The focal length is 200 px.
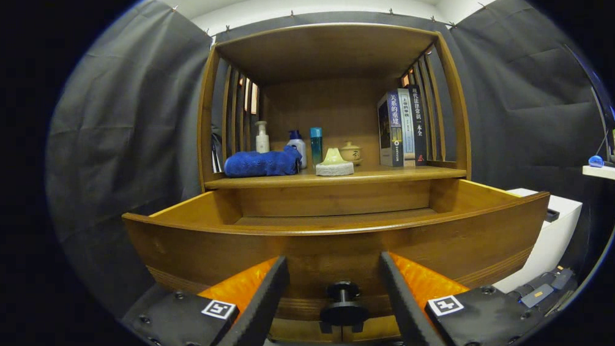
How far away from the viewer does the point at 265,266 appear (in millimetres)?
126

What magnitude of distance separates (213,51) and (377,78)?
58.2 centimetres

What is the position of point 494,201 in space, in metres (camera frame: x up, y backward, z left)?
(-0.048, -0.197, -0.275)

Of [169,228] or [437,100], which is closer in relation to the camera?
[169,228]

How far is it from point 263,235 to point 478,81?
1.677 m

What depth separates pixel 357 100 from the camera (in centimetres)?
67.8

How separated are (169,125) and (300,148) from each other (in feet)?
2.839

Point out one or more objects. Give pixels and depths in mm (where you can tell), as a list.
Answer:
- white pump bottle (261, 137): 651 mm
- blue-capped bottle (297, 145)
- little lidded pot (350, 151): 613 mm
- dark knob (342, 305)
- worktop (421, 172): 345 mm
- drawer (335, 244): 137 mm

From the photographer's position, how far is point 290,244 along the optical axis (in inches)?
5.56

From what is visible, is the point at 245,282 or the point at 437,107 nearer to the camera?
the point at 245,282

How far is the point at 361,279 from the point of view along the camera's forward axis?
13.7 centimetres

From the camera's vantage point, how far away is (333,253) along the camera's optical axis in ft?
0.453

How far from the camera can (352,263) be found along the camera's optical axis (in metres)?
0.137

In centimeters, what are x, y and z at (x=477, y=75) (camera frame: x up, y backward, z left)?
(85.5, -88.6, -119.6)

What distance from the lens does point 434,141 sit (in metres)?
0.447

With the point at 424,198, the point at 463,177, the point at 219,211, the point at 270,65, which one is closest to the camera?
the point at 463,177

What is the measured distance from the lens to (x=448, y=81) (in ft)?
1.031

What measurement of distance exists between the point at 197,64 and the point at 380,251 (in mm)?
1722
